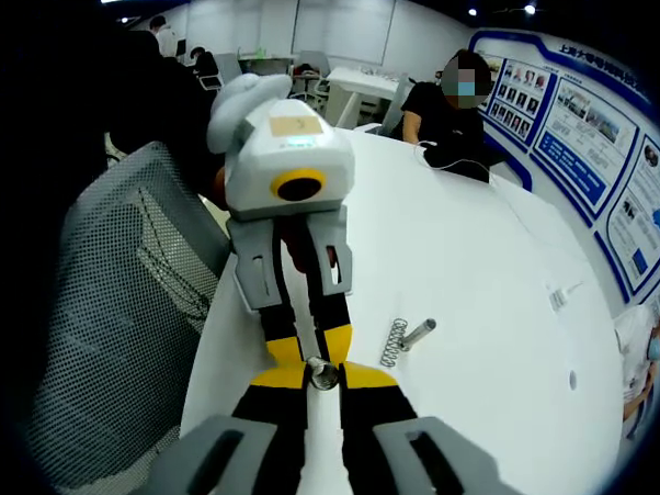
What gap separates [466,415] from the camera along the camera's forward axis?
16.8 centimetres

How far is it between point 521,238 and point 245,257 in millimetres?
573

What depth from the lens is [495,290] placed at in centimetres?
29.1

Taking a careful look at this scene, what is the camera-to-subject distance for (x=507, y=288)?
0.979 ft

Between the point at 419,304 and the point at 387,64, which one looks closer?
the point at 419,304

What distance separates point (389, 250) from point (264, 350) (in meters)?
0.20

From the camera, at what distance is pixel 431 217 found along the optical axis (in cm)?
38.0

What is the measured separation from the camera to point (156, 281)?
0.580 ft

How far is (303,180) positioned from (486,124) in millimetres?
3777

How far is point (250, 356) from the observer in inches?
7.59

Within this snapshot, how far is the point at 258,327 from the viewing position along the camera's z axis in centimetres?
21.3

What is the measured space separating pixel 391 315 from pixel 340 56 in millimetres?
4320

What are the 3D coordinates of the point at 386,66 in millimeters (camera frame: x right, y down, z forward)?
(994, -3156, 3031)

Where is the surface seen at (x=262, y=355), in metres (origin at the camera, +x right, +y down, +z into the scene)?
(-0.064, 0.101, 0.196)

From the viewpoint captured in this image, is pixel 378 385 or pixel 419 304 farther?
pixel 419 304

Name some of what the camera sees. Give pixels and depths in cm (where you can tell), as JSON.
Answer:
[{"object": "metal ring", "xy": [321, 372]}, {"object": "mesh chair", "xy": [123, 280]}, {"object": "loose spring", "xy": [395, 342], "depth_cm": 22.2}]

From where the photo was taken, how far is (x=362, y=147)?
1.737ft

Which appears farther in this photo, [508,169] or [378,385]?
[508,169]
